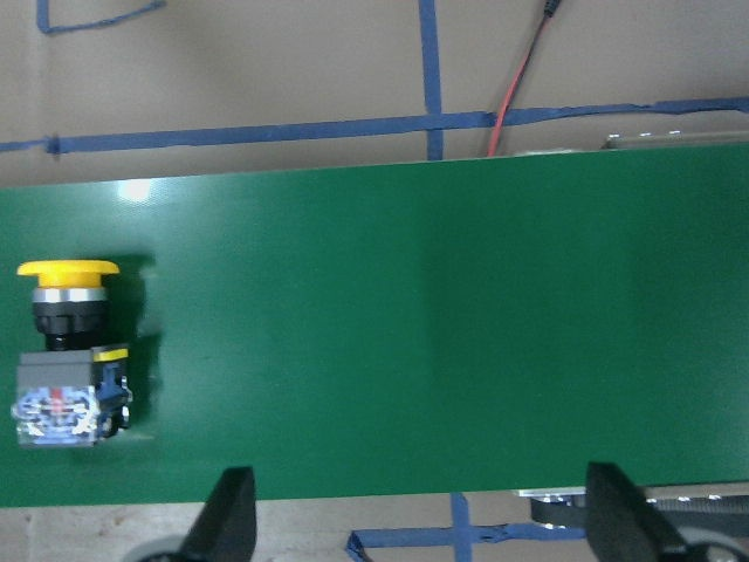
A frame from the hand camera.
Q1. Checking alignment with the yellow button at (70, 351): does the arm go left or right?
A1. left

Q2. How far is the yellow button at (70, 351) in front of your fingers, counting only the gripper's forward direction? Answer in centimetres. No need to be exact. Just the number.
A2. 7

